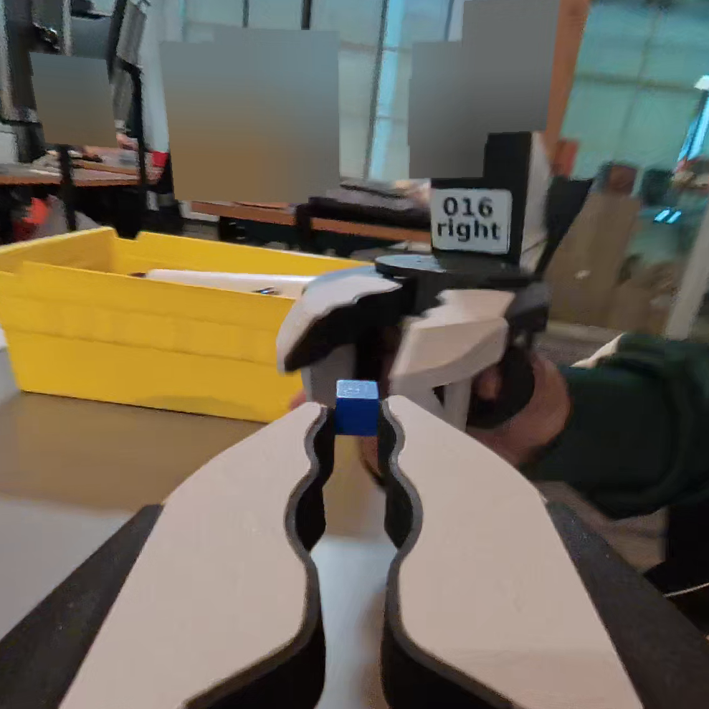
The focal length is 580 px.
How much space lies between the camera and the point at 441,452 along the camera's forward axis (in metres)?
0.104

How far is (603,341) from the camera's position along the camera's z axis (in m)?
4.188

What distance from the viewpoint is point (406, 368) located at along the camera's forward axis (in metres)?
0.168

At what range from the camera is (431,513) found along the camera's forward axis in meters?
0.089

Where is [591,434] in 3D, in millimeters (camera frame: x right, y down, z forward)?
(137, 49, 327)

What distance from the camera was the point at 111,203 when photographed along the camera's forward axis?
3999 mm

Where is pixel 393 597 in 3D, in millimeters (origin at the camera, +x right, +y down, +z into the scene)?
(5, 33, 73)

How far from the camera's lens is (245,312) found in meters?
0.413

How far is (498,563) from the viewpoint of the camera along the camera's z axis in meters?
0.079

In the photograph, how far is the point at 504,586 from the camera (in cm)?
7.5

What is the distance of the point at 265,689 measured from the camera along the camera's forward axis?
0.063 m

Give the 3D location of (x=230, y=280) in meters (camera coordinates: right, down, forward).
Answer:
(-0.113, -0.061, 0.550)
